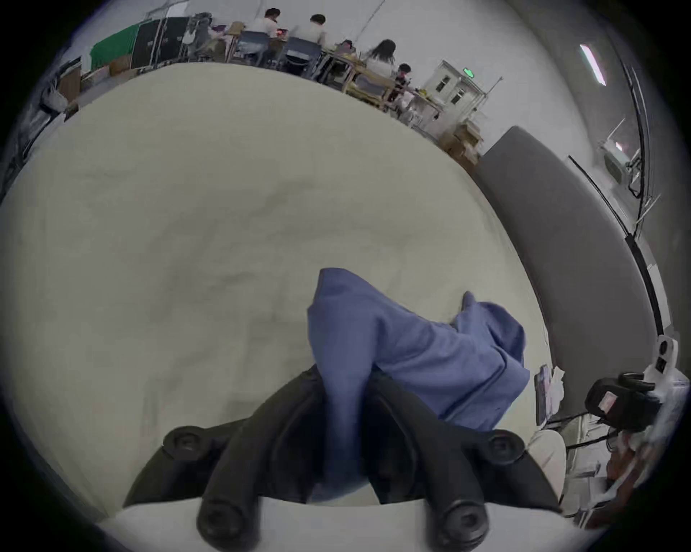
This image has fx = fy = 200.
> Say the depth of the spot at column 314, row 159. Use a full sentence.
The spot at column 314, row 159 lies at roughly 295 mm from the camera.
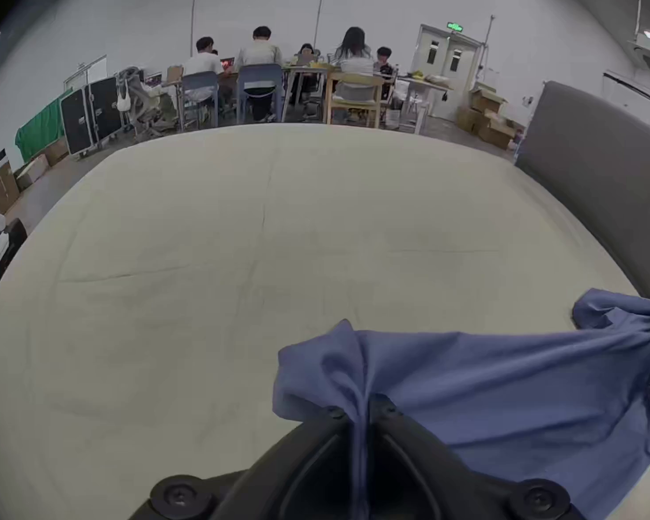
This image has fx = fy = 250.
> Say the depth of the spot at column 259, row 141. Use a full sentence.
The spot at column 259, row 141 lies at roughly 770 mm from the camera.
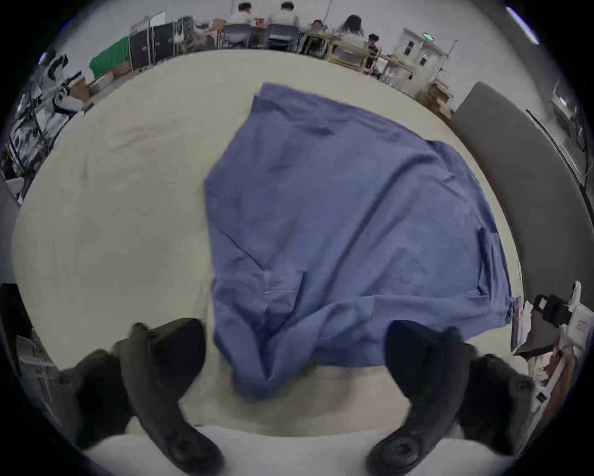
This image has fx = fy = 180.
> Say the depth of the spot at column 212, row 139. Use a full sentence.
The spot at column 212, row 139 lies at roughly 194 mm from the camera.
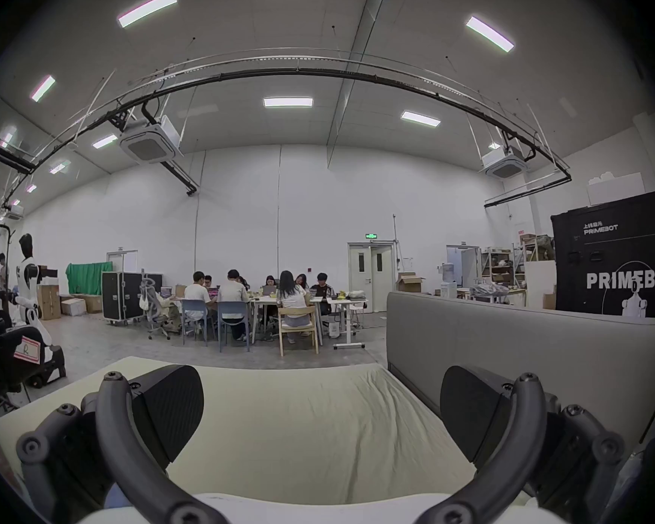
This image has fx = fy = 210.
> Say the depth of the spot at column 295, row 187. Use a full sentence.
The spot at column 295, row 187 lies at roughly 6267 mm from the camera.
